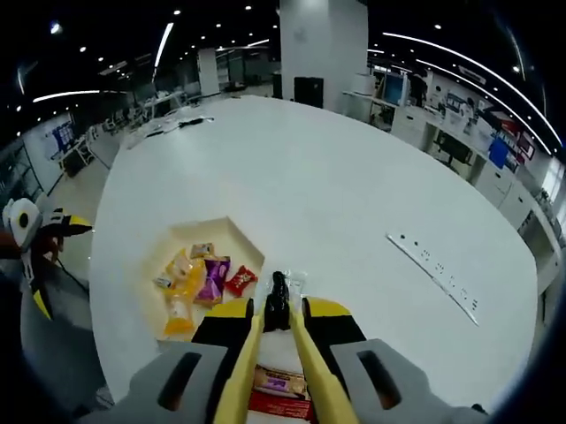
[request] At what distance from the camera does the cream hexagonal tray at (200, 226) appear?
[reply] The depth is 304 mm.
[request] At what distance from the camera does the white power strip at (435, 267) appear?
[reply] The depth is 251 mm.
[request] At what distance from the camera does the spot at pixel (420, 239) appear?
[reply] The depth is 299 mm.
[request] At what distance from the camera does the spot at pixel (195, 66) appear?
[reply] The depth is 3984 mm.
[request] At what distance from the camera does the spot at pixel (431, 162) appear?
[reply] The depth is 550 mm.
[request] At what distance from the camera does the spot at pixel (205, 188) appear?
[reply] The depth is 424 mm.
